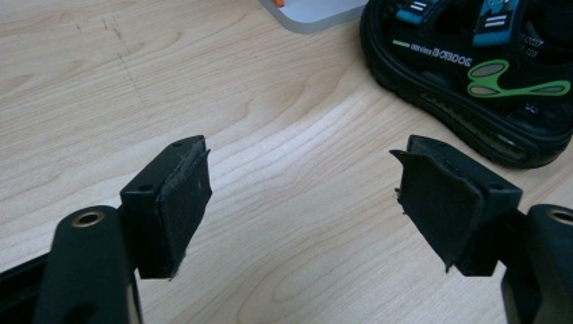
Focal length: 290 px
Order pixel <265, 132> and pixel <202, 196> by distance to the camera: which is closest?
pixel <202, 196>

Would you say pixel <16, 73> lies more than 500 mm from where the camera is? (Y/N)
N

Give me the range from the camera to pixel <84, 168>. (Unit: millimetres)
186

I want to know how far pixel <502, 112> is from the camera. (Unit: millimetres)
202

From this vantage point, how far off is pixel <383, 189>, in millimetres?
202

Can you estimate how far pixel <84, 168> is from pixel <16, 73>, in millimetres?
104

